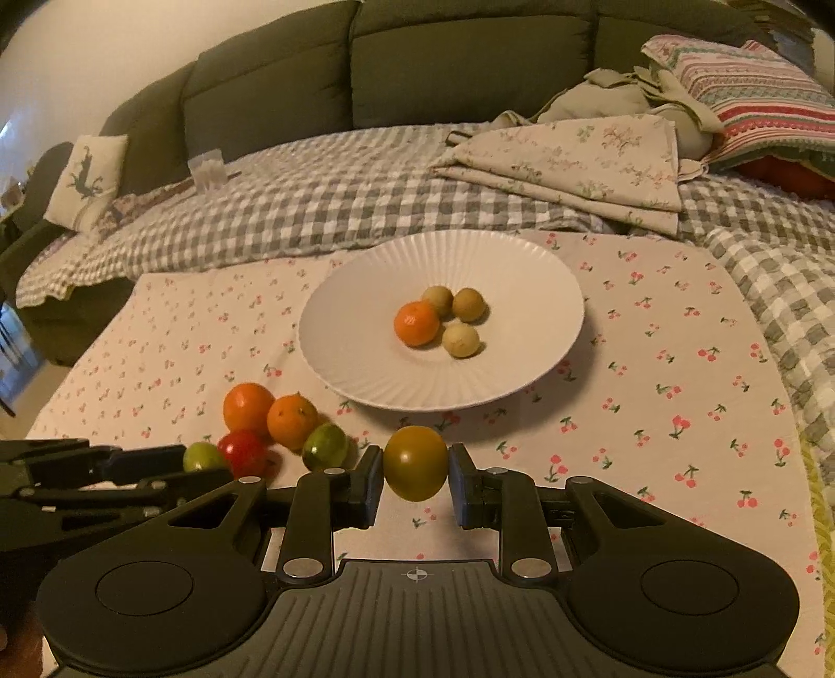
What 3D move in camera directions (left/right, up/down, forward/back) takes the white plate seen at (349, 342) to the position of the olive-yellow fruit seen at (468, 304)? Right: 92 mm, then up: 30 mm, then forward: 9 mm.
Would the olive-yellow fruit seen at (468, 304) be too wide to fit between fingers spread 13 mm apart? Yes.
